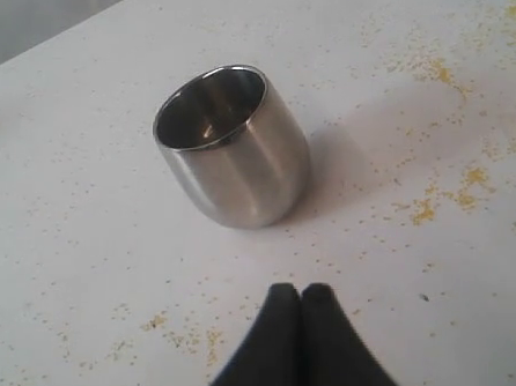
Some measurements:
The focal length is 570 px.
The small steel cup is roughly 6.9 cm across.
The depth at the small steel cup is 27.8 cm.
